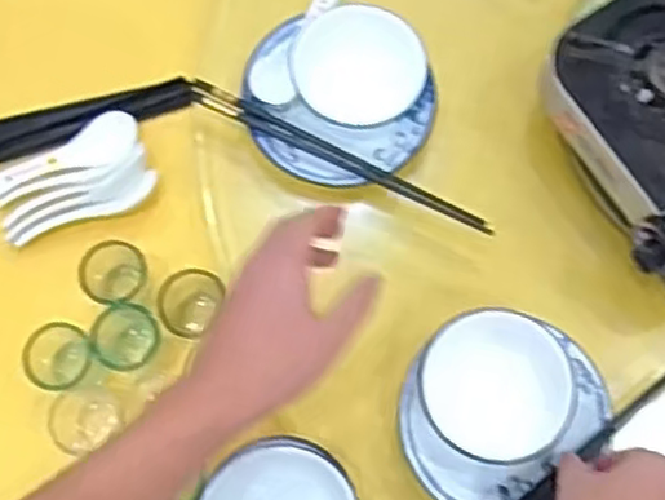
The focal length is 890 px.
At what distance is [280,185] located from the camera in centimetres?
78.1

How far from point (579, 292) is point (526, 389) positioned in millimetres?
161

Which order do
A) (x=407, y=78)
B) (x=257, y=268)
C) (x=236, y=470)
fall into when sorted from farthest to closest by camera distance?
1. (x=407, y=78)
2. (x=236, y=470)
3. (x=257, y=268)

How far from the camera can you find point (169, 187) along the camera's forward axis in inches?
30.52

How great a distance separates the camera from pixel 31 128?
78.7cm

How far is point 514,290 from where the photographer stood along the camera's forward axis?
79.6cm

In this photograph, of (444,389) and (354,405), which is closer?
(444,389)

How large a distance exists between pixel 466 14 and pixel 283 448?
0.441 m

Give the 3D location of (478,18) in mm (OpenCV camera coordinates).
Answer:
(137, -216, 831)

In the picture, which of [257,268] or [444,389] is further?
[444,389]

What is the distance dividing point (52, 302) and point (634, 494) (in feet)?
1.535

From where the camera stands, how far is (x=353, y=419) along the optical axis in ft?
2.392

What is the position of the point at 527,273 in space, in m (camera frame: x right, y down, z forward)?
(0.174, 0.021, 0.797)

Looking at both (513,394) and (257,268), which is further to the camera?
(513,394)

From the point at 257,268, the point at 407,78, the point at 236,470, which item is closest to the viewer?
the point at 257,268

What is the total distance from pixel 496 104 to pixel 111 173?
13.55 inches

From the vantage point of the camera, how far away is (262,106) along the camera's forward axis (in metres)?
0.750

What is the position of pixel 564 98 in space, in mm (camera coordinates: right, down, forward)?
(185, -120, 706)

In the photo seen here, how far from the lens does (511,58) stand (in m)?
0.816

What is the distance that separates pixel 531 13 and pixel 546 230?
0.209 meters

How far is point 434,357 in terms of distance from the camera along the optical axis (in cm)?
66.9

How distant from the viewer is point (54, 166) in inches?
30.31

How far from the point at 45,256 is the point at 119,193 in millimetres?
82
